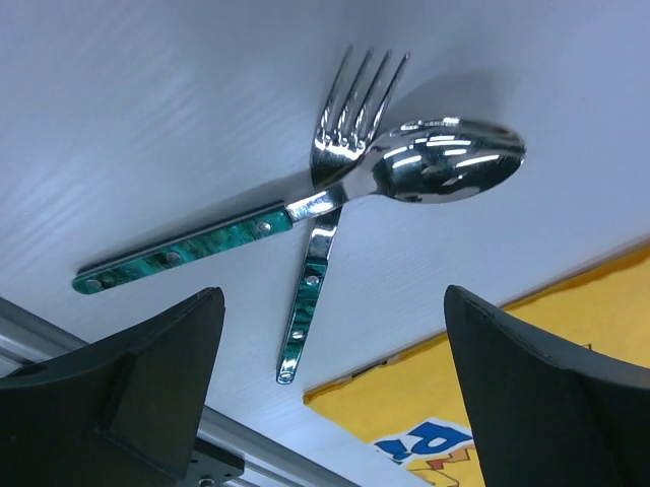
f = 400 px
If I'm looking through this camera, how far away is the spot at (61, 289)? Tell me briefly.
0.203 meters.
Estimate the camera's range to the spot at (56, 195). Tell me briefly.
0.168 meters from the camera.
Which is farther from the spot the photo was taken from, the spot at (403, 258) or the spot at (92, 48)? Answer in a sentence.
The spot at (403, 258) is the farther one.
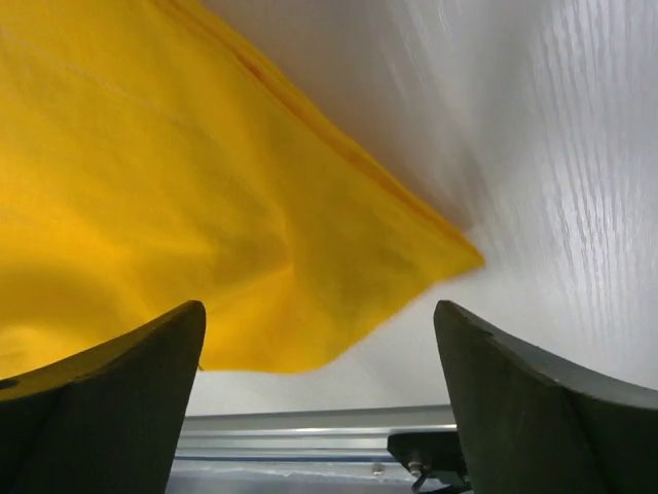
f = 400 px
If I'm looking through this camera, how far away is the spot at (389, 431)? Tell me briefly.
0.285 meters.
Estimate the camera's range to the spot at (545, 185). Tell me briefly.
0.121 meters from the camera.
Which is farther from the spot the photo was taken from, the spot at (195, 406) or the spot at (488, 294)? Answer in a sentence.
The spot at (195, 406) is the farther one.
